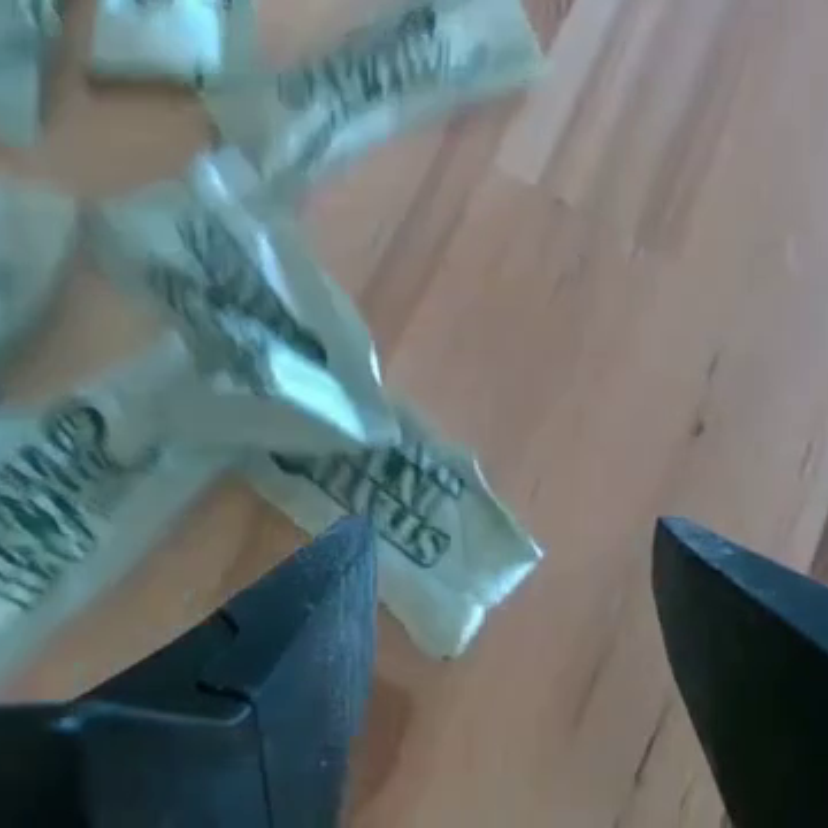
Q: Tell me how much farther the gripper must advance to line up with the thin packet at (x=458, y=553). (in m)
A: 0.012 metres
